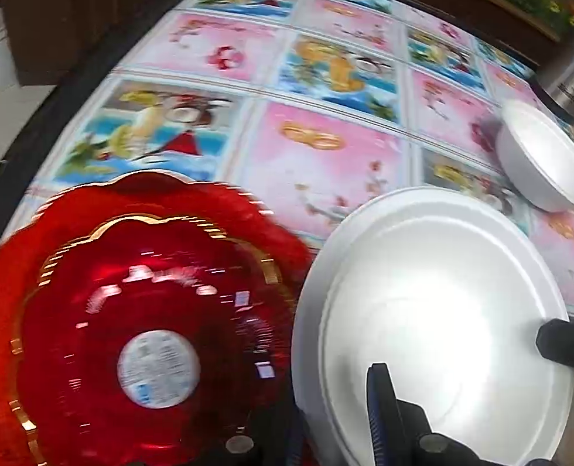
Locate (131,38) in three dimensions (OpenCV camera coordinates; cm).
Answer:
(-18.1, -22.3, 33.8)

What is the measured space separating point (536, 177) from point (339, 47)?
0.871 ft

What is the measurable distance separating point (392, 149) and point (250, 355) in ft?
0.73

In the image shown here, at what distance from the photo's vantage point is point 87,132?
0.26m

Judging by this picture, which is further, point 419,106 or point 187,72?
point 419,106

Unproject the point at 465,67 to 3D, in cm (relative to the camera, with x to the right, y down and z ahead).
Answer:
(25.8, -26.3, 45.8)

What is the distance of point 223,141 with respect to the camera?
0.911 feet

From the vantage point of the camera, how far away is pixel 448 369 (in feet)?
0.47

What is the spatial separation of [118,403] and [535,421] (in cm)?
20.8

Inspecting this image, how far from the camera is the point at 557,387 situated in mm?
118

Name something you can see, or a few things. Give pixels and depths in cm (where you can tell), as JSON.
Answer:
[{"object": "red scalloped plates", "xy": [129, 342], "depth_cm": 18.3}, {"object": "white foam plate", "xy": [428, 331], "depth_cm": 14.8}, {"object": "white foam bowl", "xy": [545, 164]}, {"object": "desk", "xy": [317, 155], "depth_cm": 28.8}]

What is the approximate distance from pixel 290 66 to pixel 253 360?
29.5 centimetres

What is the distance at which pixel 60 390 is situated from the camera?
0.15 metres

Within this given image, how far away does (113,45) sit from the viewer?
0.33m

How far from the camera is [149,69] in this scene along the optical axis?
1.025 feet

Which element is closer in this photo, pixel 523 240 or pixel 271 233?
pixel 523 240

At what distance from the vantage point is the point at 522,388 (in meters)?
0.13

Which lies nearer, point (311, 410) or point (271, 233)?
point (311, 410)
